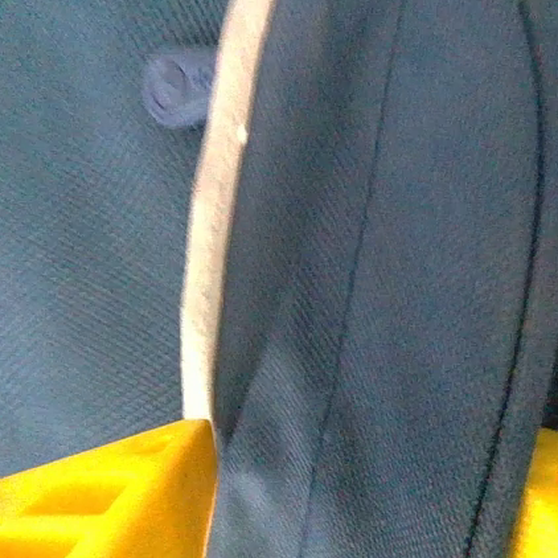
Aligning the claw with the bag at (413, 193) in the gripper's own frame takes 1.1 centimeters to the right and 4.6 centimeters up.
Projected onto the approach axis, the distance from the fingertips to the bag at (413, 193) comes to 0.5 centimeters.
